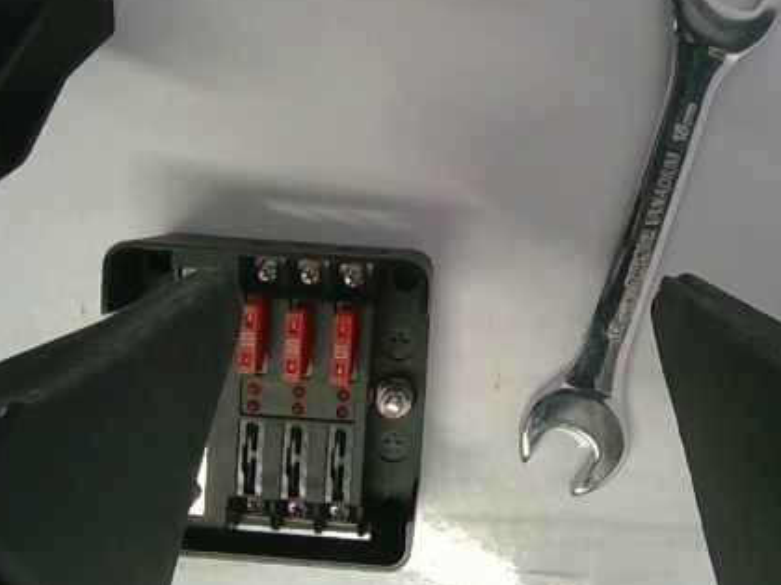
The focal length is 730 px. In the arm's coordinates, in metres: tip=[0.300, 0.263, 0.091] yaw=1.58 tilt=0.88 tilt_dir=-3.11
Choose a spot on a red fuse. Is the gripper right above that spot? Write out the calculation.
Red fuse: at (346, 316)
Where the gripper would land: (450, 258)
Gap right in the image ≈ -0.026 m
Gap up in the image ≈ -0.013 m
Image right, in the arm's axes = (cos(yaw), sin(yaw)) = (cos(1.58), sin(1.58)) = (-0.009, 1.000)
Image up, in the arm's axes = (-sin(yaw), cos(yaw)) = (-1.000, -0.009)
Move = gap right × image right + gap up × image up = -0.026 × (-0.009, 1.000) + (-0.013) × (-1.000, -0.009) = (0.013, -0.026) m
New position = tip + move = (0.300, 0.263) + (0.013, -0.026) = (0.313, 0.237) m
Length of the move = √(0.013² + (-0.026)²) = 0.029 m
Lined up (within 0.02 m)? 0.029 ≥ 0.02, so no
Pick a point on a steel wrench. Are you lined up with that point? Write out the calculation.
Steel wrench: at (713, 32)
Where the gripper would land: (450, 258)
Gap right in the image ≈ 0.080 m
Gap up in the image ≈ 0.068 m
Image right, in the arm's axes = (cos(yaw), sin(yaw)) = (cos(1.58), sin(1.58)) = (-0.009, 1.000)
Image up, in the arm's axes = (-sin(yaw), cos(yaw)) = (-1.000, -0.009)
Move = gap right × image right + gap up × image up = 0.080 × (-0.009, 1.000) + 0.068 × (-1.000, -0.009) = (-0.069, 0.079) m
New position = tip + move = (0.300, 0.263) + (-0.069, 0.079) = (0.231, 0.342) m
Length of the move = √((-0.069)² + 0.079²) = 0.105 m
Lined up (within 0.02 m)? 0.105 ≥ 0.02, so no
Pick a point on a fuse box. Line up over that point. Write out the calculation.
Fuse box: at (313, 455)
Where the gripper would land: (450, 258)
Gap right in the image ≈ -0.036 m
Gap up in the image ≈ -0.053 m
Image right, in the arm's axes = (cos(yaw), sin(yaw)) = (cos(1.58), sin(1.58)) = (-0.009, 1.000)
Image up, in the arm's axes = (-sin(yaw), cos(yaw)) = (-1.000, -0.009)
Move = gap right × image right + gap up × image up = -0.036 × (-0.009, 1.000) + (-0.053) × (-1.000, -0.009) = (0.053, -0.036) m
New position = tip + move = (0.300, 0.263) + (0.053, -0.036) = (0.353, 0.227) m
Length of the move = √(0.053² + (-0.036)²) = 0.064 m
Lined up to begin with (within 0.02 m)? 0.064 ≥ 0.02, so no
